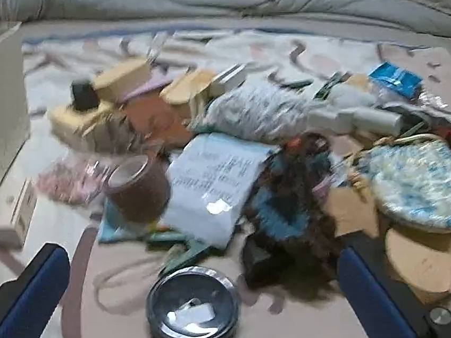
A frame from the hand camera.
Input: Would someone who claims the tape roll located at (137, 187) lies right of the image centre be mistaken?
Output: yes
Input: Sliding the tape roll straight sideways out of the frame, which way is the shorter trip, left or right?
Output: left
